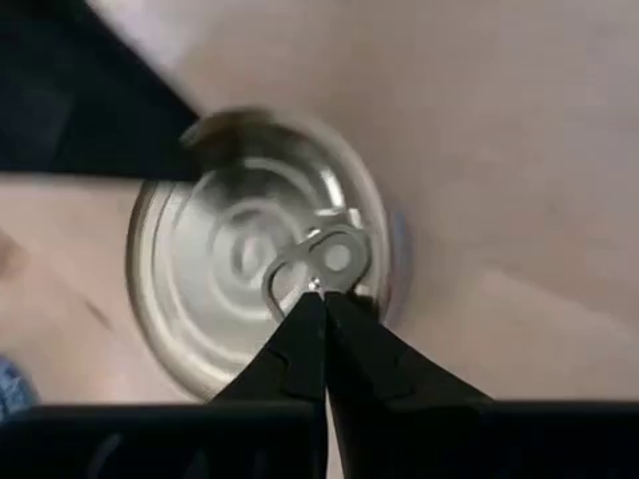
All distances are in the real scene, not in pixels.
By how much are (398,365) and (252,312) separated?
0.08 meters

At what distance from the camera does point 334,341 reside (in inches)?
3.41

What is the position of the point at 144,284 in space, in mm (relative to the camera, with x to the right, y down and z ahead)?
(-61, 15, 145)

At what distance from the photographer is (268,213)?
140 millimetres

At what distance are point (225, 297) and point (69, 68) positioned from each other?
81 mm

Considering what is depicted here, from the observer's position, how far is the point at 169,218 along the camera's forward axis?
0.471ft

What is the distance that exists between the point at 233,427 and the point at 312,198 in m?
0.11

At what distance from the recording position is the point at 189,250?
0.14m

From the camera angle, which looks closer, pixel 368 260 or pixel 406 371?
pixel 406 371

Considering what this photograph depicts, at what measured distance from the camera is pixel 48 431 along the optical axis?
0.03 meters

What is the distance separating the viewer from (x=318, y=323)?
8.6 centimetres

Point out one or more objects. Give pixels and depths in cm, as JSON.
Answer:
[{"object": "lid", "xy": [234, 246], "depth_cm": 14.3}]

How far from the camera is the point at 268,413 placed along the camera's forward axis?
0.112 ft

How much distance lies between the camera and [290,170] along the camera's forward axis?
0.449 ft

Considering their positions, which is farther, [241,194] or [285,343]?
[241,194]

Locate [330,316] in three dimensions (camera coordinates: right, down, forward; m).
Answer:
(0.002, 0.016, 0.091)

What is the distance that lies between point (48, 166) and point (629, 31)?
6.83 inches
